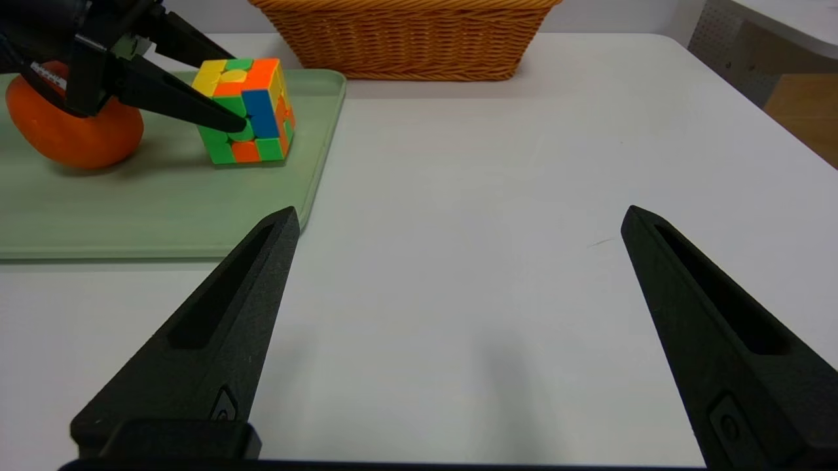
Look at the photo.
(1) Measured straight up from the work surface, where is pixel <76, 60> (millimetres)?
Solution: About 98 mm.
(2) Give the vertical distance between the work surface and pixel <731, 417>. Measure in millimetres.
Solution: About 114 mm.
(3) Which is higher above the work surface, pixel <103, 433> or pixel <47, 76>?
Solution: Pixel <103, 433>.
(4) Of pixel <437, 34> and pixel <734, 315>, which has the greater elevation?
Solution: Pixel <734, 315>.
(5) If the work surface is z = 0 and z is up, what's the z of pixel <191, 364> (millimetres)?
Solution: About 124 mm.
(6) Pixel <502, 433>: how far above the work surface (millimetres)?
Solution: About 0 mm.
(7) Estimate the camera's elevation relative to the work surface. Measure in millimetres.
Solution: About 186 mm.
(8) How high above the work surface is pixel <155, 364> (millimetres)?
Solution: About 124 mm.
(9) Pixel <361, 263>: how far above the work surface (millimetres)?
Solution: About 0 mm.
